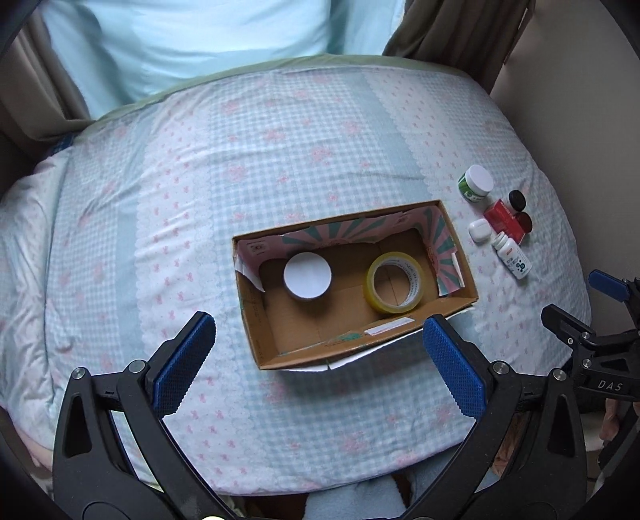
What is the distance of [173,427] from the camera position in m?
0.286

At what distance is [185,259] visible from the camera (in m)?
0.389

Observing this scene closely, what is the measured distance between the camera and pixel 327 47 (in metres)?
0.762

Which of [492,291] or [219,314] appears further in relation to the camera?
[492,291]

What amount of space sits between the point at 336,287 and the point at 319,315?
0.052 m

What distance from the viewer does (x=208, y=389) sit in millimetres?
321

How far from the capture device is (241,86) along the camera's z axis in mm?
530

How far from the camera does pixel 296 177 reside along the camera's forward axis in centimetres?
45.1

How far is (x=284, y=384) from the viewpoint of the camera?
1.100ft

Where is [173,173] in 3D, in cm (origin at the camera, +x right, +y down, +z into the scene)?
(-31.4, -15.1, 44.3)

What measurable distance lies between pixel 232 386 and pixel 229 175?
0.383 m

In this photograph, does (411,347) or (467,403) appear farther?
(411,347)

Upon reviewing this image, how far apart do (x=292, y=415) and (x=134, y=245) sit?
428 mm

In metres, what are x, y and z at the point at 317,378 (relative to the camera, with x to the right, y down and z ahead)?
(-0.004, 0.207, 0.342)

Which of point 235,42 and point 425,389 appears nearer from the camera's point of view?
point 425,389

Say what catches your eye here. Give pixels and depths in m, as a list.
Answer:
- bedspread (280, 168): 0.456 m

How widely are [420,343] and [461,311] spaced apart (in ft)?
0.346

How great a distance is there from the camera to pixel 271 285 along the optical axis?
1.253 feet
